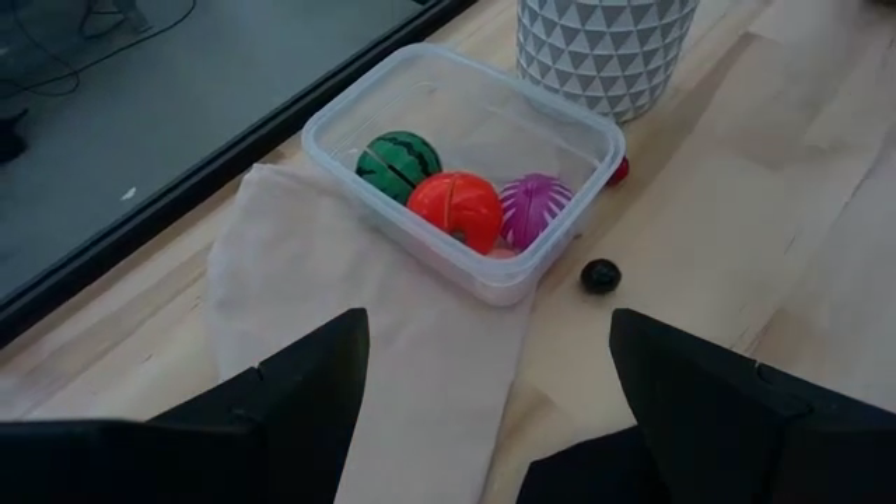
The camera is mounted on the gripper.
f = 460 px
### After a horizontal flip of the image, would the green ball at pixel (x=396, y=165) sit on the left side of the purple ball at pixel (x=534, y=207)?
no

### To tow the small dark bead at pixel (x=602, y=275) toward the nearer side edge of the picture, do you pull it left?
no

### If tape were laid horizontally from the left edge of the picture, which would it reach only using more tape, the green ball at pixel (x=396, y=165) or the small dark bead at pixel (x=602, y=275)?
the small dark bead

